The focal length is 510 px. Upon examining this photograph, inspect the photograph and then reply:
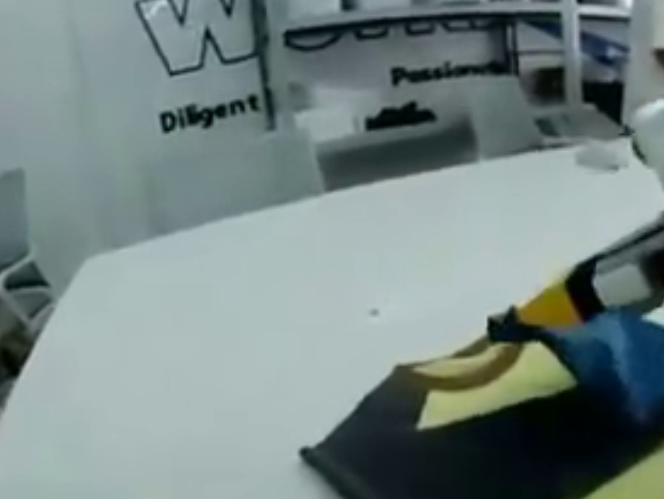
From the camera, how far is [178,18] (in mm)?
2439

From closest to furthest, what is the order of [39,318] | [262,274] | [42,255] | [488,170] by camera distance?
[262,274], [488,170], [39,318], [42,255]

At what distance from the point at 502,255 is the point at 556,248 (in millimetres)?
78

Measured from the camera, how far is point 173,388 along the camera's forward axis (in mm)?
511

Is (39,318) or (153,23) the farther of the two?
(153,23)

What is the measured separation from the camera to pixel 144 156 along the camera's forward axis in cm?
257.3

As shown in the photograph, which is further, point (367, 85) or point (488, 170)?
point (367, 85)

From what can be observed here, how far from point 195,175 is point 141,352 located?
716mm

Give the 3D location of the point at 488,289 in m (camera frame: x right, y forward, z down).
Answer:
(0.185, 0.589, 0.047)

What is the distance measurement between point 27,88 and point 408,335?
99.14 inches

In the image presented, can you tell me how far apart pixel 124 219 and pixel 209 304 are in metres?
2.155

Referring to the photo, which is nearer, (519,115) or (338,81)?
(519,115)

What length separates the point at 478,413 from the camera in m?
0.383

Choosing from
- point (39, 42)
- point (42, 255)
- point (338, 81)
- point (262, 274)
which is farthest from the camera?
point (338, 81)

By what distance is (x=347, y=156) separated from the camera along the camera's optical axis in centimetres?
223.1

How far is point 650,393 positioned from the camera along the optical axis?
34.5 centimetres

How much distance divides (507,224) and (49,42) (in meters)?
2.461

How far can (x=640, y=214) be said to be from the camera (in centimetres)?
73.5

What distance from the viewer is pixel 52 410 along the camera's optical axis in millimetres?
507

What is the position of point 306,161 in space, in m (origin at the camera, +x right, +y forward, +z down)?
(-0.069, 1.318, -0.228)

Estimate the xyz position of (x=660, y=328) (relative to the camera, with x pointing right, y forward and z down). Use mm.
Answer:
(314, 419, 73)

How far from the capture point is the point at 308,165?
1320mm

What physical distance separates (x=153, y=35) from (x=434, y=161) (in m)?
1.597
